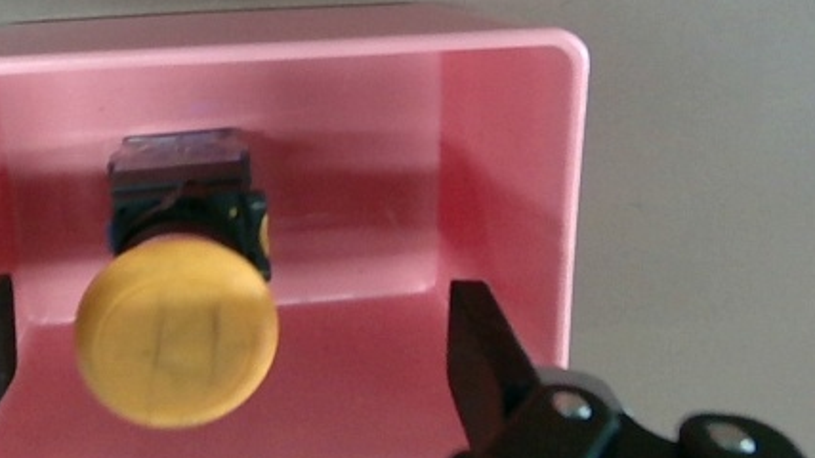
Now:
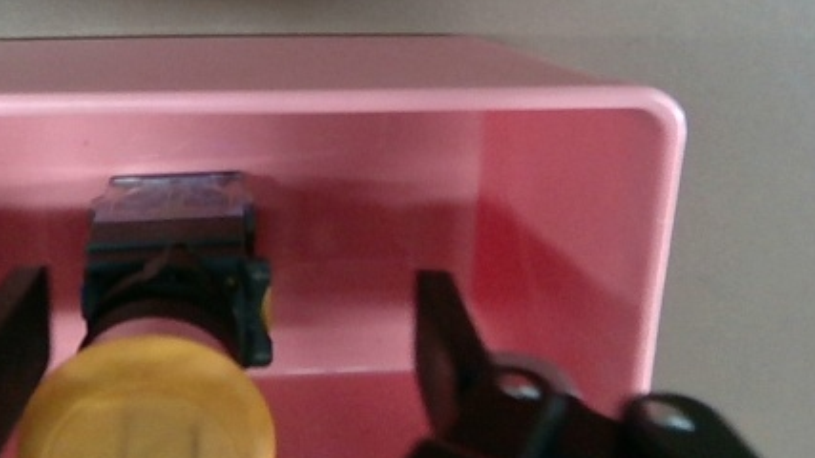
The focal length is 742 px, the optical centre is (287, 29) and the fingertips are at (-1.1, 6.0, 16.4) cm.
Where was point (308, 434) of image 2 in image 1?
[303, 349]
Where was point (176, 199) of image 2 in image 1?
[182, 151]
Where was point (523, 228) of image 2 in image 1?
[472, 158]
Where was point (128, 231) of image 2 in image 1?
[145, 176]
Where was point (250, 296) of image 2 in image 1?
[251, 224]
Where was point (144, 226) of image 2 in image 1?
[157, 171]
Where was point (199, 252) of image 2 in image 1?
[206, 188]
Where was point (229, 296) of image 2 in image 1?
[233, 224]
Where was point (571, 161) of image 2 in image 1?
[506, 97]
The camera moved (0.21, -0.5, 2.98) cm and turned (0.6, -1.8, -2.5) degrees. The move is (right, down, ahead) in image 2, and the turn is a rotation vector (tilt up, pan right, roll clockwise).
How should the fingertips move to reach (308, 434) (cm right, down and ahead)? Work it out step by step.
In image 1: (303, 349)
Lens distortion: small
Corrected for the turn = (303, 349) rotated by (-0.6, 1.8, 2.5) degrees = (312, 359)
Parallax in y = 359 - 434 = -75 px
Pixels from centre = 359 - 29 = 330 px
Depth = (focal length × move down - pixels from centre × move ahead) / parallax = (742 × (-0.5) - 330 × 2.98) / (-75) = (-371 - 983.4) / (-75) = -1354.4 / (-75) = 18.1 cm
Right of the camera = (x - centre x) × depth / focal length = (308 - 287) × 18.1 / 742 = 0.5 cm
Down from the camera = (y - centre y) × depth / focal length = (434 - 29) × 18.1 / 742 = 9.9 cm
From the fingertips = (right, down, depth) - fingertips = (0.5, 9.9, 18.1) - (-1.1, 6.0, 16.4) = (1.6, 3.9, 1.7) cm
Would closing now pinch that exact spot? no
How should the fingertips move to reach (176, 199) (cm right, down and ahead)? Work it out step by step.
In image 1: (182, 151)
Lens distortion: small
Corrected for the turn = (182, 151) rotated by (-0.6, 1.8, 2.5) degrees = (200, 154)
Parallax in y = 154 - 199 = -45 px
Pixels from centre = 154 - 29 = 125 px
Depth = (focal length × move down - pixels from centre × move ahead) / parallax = (742 × (-0.5) - 125 × 2.98) / (-45) = (-371 - 372.5) / (-45) = -743.5 / (-45) = 16.5 cm
Right of the camera = (x - centre x) × depth / focal length = (176 - 287) × 16.5 / 742 = -2.5 cm
Down from the camera = (y - centre y) × depth / focal length = (199 - 29) × 16.5 / 742 = 3.8 cm
From the fingertips = (right, down, depth) - fingertips = (-2.5, 3.8, 16.5) - (-1.1, 6.0, 16.4) = (-1.4, -2.2, 0.1) cm
Would closing now pinch that exact spot? no
